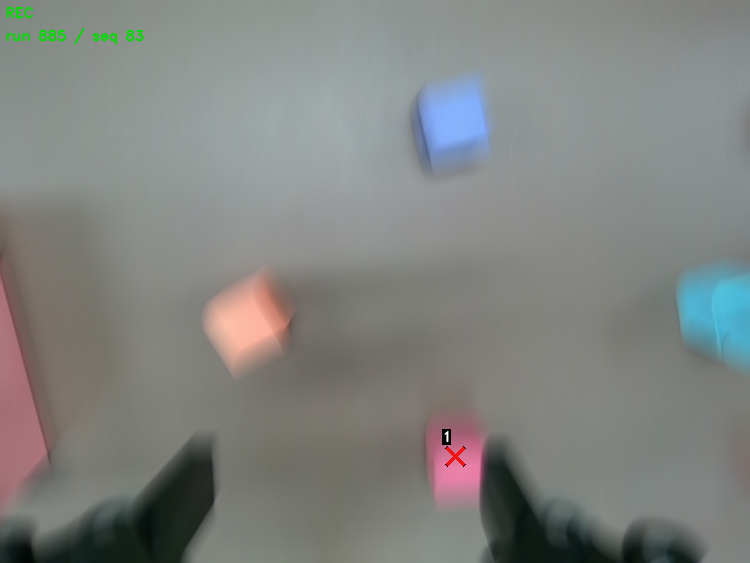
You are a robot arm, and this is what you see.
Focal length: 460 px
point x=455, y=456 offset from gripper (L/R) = 9 centimetres right.
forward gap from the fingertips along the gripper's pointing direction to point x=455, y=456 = 33 centimetres.
